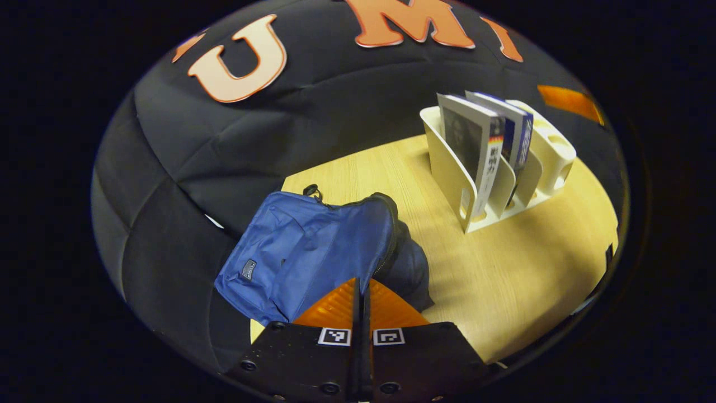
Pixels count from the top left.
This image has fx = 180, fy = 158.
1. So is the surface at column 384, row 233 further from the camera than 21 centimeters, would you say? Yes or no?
No
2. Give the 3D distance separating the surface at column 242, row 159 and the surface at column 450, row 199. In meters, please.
About 0.666 meters
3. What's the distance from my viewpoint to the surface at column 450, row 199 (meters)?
About 0.360 meters
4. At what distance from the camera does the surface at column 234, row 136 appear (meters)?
About 0.442 meters
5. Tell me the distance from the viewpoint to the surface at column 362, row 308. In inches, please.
About 3.7 inches
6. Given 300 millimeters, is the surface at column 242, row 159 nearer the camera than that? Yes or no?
No
